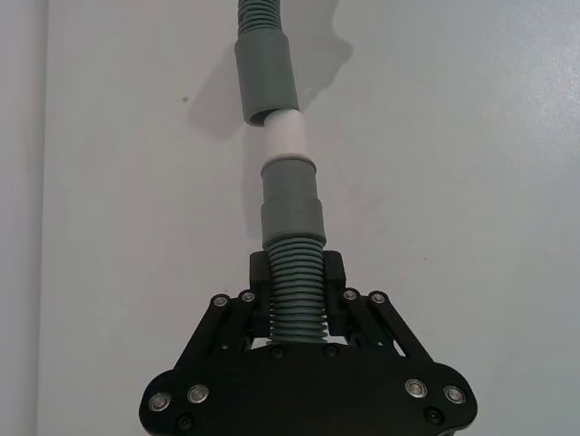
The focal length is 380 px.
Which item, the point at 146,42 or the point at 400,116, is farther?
the point at 146,42

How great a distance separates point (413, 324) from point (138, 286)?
0.165 m

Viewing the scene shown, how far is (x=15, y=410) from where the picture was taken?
9.04 inches

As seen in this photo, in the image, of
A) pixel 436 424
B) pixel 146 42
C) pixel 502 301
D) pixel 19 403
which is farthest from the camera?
pixel 146 42

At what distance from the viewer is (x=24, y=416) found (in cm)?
22.7

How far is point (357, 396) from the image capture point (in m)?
0.092

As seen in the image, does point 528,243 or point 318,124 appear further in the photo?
point 318,124

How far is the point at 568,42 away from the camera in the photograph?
22.2cm

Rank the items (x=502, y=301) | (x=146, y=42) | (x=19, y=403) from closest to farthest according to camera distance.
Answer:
(x=502, y=301) < (x=19, y=403) < (x=146, y=42)

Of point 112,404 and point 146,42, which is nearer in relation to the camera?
point 112,404

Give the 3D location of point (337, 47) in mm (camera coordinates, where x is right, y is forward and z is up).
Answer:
(32, 255, 115)

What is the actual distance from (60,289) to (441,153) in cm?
25.7

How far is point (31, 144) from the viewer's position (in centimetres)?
29.0

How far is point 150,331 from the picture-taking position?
0.225 meters

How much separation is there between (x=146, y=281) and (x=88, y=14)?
0.801 ft

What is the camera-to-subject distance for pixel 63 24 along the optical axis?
0.321 meters

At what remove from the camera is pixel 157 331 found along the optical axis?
0.734ft

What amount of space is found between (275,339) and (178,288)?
0.108 m

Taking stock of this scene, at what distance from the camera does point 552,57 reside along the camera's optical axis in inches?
8.72

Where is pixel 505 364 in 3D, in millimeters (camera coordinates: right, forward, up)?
(104, 181, -71)

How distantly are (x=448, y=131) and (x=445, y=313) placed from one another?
0.341ft

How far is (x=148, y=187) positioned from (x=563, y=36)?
0.272 meters

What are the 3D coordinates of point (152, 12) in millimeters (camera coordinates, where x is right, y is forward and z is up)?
(-112, 302, 166)
